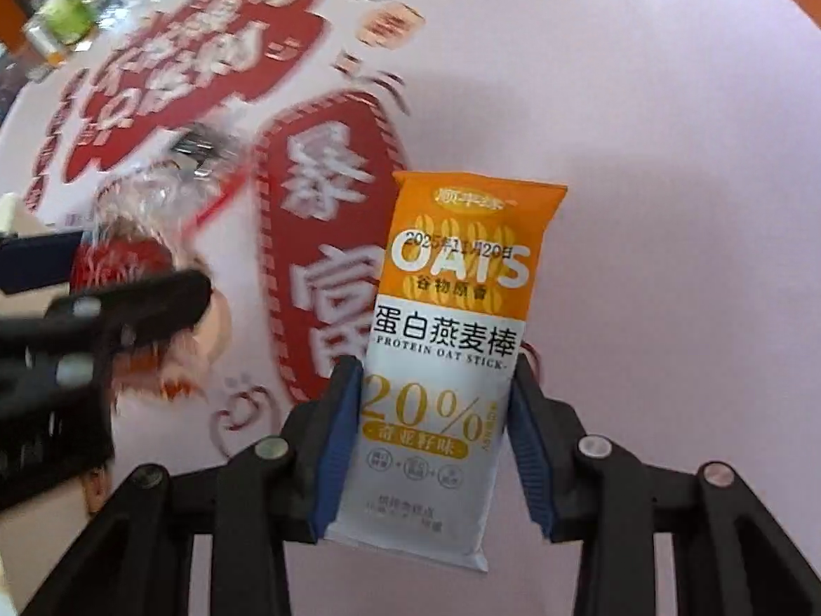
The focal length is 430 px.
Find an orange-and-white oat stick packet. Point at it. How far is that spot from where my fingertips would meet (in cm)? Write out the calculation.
Where the fingertips would meet: pixel (434, 372), depth ≈ 12.9 cm
Orange-and-white oat stick packet: pixel (450, 332), depth ≈ 11.1 cm
Forward = object depth − fingertip depth = 11.1 − 12.9 = -1.8 cm
Right of the fingertips ≈ 0.4 cm
Down from the fingertips ≈ -1.6 cm
Straight-line distance = √(forward² + right² + down²) = √((-1.8)² + 0.4² + (-1.6)²) = 2.4 cm
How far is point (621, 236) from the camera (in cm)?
20.3
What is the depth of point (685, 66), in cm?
24.1
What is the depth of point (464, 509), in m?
0.098
